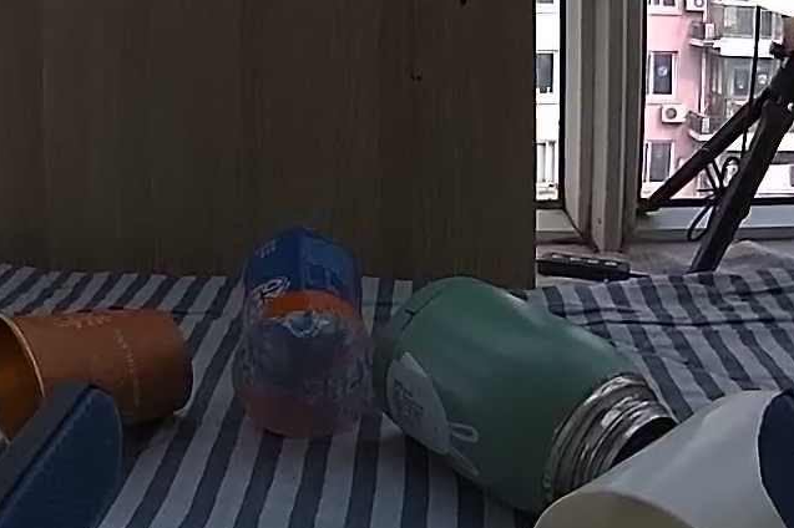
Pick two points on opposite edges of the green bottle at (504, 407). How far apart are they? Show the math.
Real size ~ 7.1 cm
Edges: (457, 471), (568, 324)
Size in the image = sqrt((568 - 457)**2 + (471 - 324)**2) = 184 px
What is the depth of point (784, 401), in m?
0.096
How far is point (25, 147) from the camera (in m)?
0.556
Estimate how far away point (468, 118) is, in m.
0.539
